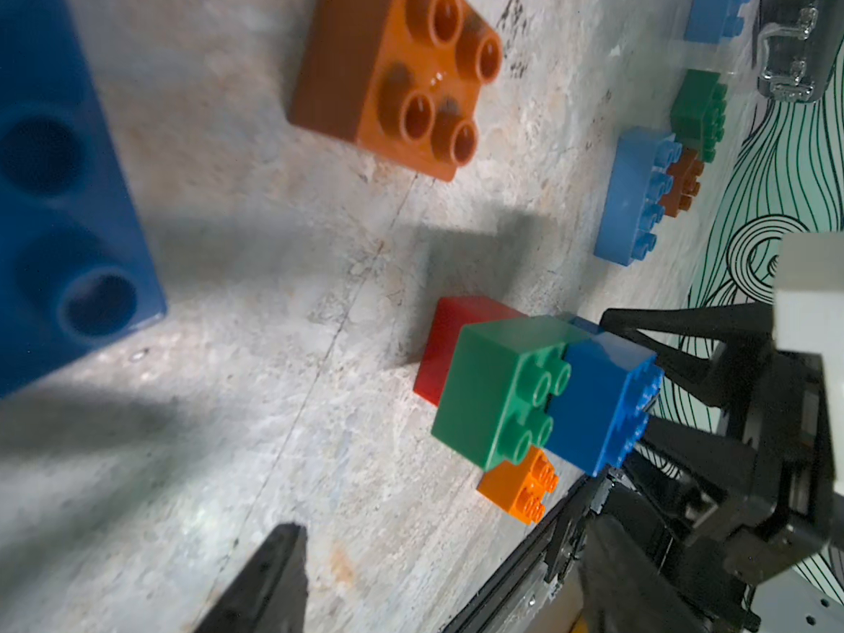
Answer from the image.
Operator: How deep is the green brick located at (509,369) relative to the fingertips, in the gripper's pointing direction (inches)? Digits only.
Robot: 1.6
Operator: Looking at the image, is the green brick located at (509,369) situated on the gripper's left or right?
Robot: right
